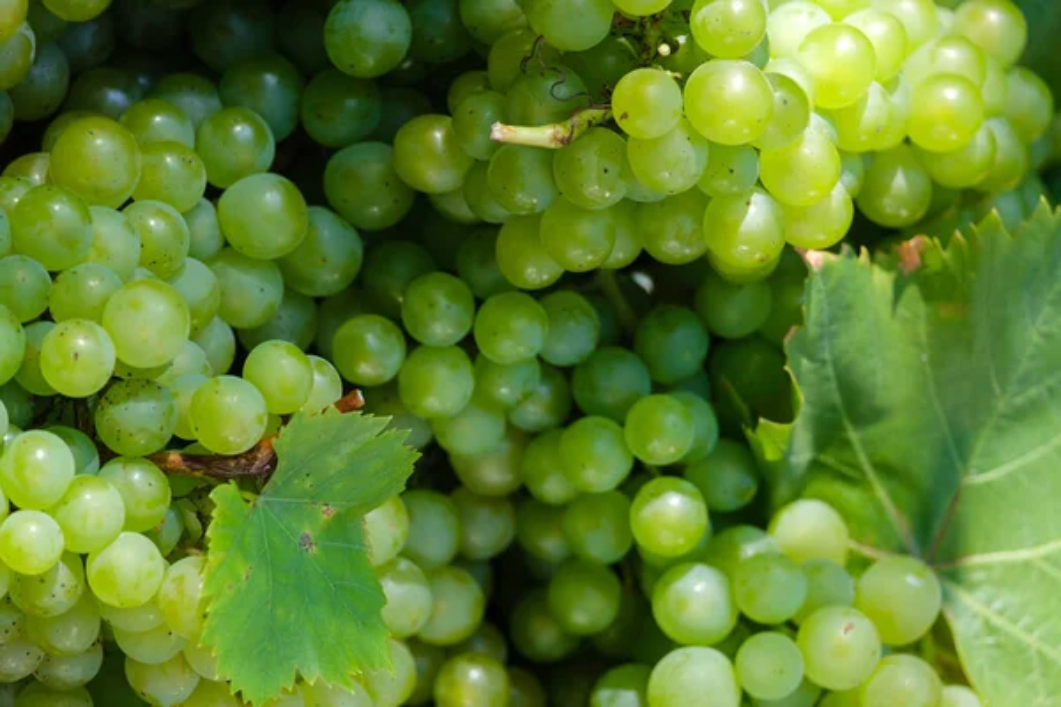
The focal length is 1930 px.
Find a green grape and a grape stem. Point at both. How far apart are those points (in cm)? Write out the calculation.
Green grape: pixel (899, 598), depth ≈ 34.9 cm
Grape stem: pixel (243, 462), depth ≈ 31.4 cm
Difference in the image plane ≈ 11.7 cm
Depth difference = 34.9 − 31.4 = 3.5 cm
Total distance = √(difference in the image plane² + depth difference²) = √(11.7² + 3.5²) = 12.2 cm
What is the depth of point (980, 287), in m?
0.354
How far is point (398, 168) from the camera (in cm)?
34.2
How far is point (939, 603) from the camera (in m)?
0.355
